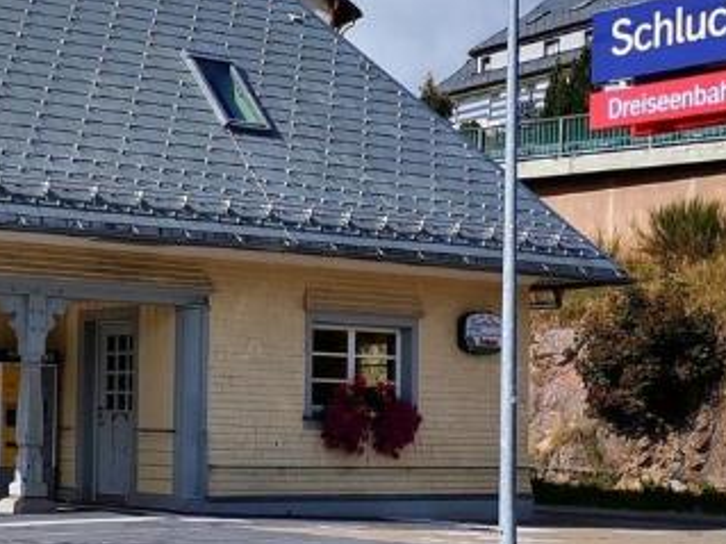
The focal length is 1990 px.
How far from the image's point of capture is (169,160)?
22.8m

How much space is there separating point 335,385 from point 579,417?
16820mm

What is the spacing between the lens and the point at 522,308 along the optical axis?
25656 mm

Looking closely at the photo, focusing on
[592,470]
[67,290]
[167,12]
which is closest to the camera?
[67,290]

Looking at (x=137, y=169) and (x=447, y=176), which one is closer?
(x=137, y=169)

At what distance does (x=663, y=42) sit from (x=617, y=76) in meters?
0.37

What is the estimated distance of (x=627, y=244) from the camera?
44.7m

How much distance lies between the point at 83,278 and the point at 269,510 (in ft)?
11.9

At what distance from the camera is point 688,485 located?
37.5m

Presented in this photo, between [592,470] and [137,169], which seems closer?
[137,169]

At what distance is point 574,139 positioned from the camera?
4656 centimetres

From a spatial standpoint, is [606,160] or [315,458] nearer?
[315,458]

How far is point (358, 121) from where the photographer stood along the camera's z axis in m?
26.2

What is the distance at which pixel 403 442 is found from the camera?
24380 mm

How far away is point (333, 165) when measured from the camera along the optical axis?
2478 centimetres

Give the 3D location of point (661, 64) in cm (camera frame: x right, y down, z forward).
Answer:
(159, -112, 1111)

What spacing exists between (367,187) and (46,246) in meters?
4.83

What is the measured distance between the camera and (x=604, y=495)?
35.4 m

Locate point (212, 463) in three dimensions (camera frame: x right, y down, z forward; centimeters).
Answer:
(-170, 217, 2263)

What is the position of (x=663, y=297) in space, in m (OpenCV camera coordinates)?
(5.62, 0.46, 39.22)

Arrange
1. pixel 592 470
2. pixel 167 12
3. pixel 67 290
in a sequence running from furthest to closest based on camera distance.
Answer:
1. pixel 592 470
2. pixel 167 12
3. pixel 67 290

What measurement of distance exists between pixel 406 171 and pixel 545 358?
659 inches

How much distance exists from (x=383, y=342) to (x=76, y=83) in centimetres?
499
